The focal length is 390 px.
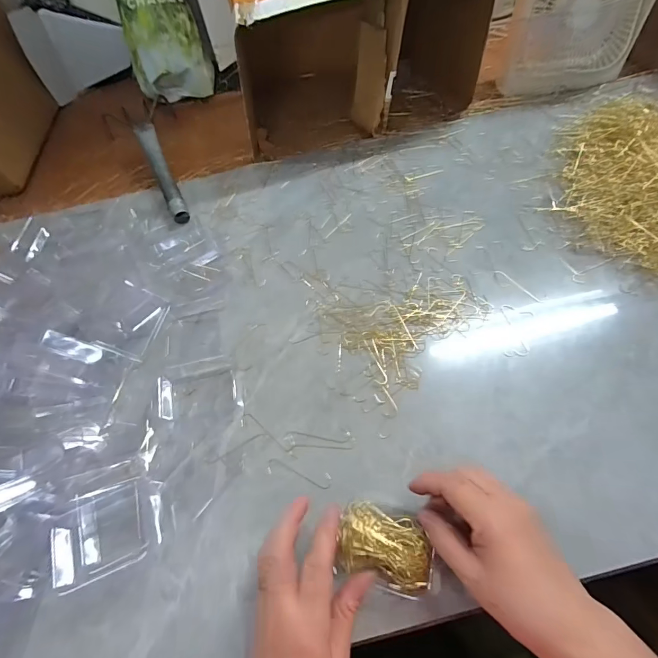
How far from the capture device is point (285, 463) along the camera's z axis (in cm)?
36.7

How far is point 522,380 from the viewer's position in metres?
0.390

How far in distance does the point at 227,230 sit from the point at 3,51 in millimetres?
506

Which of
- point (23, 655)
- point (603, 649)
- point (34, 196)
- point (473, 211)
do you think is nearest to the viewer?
point (603, 649)

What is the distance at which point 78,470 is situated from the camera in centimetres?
36.2

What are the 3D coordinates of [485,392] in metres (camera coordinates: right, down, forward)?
(0.155, 0.063, 0.384)

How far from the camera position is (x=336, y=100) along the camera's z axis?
709 millimetres

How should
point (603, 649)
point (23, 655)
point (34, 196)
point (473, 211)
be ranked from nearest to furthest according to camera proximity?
point (603, 649), point (23, 655), point (473, 211), point (34, 196)

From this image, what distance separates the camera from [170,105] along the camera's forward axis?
73.5cm

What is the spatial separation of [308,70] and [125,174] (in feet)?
1.303

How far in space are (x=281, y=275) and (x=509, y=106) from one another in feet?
1.583

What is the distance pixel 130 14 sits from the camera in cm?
64.4

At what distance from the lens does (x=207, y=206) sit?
0.563 meters

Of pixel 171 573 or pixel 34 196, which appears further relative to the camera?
pixel 34 196

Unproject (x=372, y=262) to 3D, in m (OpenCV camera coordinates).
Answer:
(0.054, -0.084, 0.487)

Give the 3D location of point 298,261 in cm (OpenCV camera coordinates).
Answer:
(-4.0, -8.6, 49.7)

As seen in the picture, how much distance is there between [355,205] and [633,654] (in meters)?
0.504

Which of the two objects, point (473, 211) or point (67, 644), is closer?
point (67, 644)

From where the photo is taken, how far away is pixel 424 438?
14.50 inches

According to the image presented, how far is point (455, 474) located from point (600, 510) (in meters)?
0.140

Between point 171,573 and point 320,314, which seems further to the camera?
point 320,314

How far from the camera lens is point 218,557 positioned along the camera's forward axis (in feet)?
1.099

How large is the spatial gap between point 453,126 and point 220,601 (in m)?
0.686
